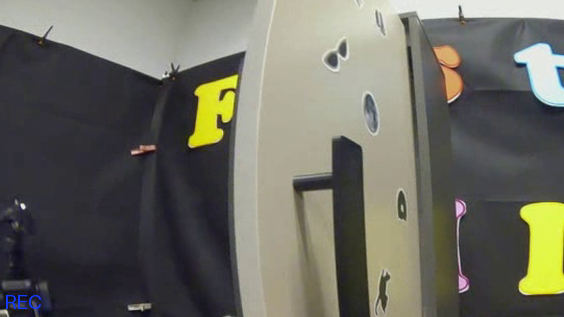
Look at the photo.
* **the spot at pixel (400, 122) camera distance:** 38.2 cm
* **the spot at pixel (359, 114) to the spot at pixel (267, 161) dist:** 13.6 cm
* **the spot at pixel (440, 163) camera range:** 47.2 cm
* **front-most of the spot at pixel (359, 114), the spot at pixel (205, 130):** The spot at pixel (359, 114)
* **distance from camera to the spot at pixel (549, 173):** 65.3 cm
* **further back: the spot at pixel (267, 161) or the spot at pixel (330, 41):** The spot at pixel (330, 41)
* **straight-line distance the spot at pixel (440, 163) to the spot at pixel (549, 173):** 47.1 cm
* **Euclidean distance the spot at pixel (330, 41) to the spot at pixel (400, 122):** 18.2 cm
